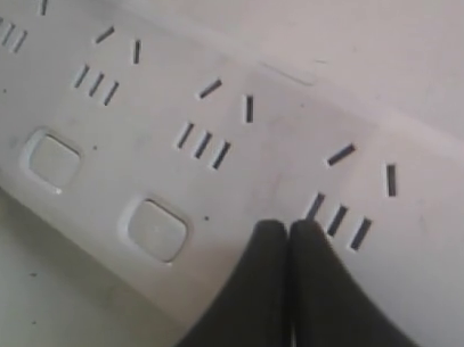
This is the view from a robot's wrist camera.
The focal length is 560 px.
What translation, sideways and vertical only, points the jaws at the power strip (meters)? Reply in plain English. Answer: 0.033 m left and 0.021 m up, roughly.
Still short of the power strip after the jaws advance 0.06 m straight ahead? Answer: no
